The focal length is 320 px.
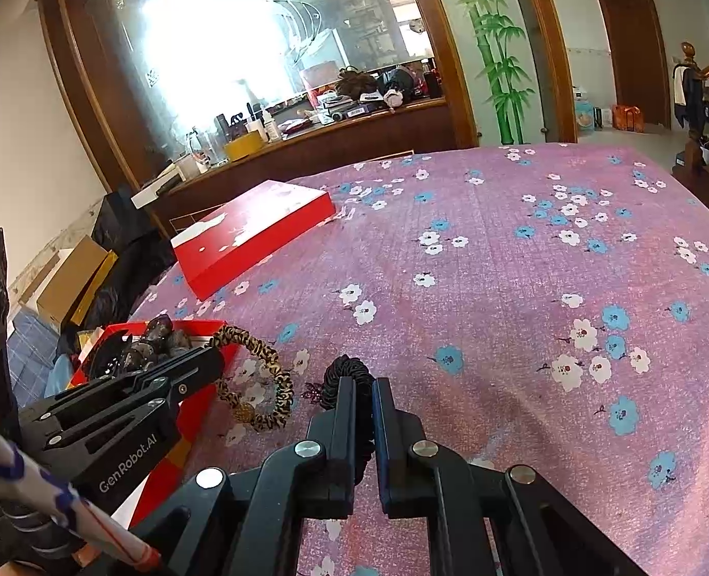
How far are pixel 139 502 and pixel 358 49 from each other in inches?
39.62

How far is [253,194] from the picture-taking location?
0.555 metres

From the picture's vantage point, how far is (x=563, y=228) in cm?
27.5

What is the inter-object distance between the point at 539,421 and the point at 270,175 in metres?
0.818

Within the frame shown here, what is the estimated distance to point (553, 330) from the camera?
192 mm

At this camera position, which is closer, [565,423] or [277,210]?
[565,423]

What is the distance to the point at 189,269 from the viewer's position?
394 mm

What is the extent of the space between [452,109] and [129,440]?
2.455ft

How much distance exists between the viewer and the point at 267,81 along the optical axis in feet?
2.658

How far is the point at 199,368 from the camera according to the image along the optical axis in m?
0.151

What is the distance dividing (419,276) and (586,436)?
0.651ft

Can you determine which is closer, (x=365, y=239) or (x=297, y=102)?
(x=365, y=239)

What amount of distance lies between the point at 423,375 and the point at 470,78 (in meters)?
0.779

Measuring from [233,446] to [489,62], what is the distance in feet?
2.961

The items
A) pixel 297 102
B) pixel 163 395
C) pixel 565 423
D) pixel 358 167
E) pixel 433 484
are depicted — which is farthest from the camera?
pixel 297 102

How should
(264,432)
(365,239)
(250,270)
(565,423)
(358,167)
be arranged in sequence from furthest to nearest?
(358,167), (250,270), (365,239), (264,432), (565,423)

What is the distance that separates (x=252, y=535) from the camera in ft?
0.142

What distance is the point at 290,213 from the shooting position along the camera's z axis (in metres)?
0.424

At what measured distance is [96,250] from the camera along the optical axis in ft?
2.829

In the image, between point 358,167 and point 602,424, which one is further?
point 358,167

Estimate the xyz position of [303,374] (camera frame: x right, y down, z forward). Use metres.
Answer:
(-0.040, 0.067, 0.239)

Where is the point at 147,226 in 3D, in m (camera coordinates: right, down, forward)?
(-0.893, -0.278, 1.133)

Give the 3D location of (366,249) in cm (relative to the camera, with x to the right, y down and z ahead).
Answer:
(1.4, -4.3, 35.1)
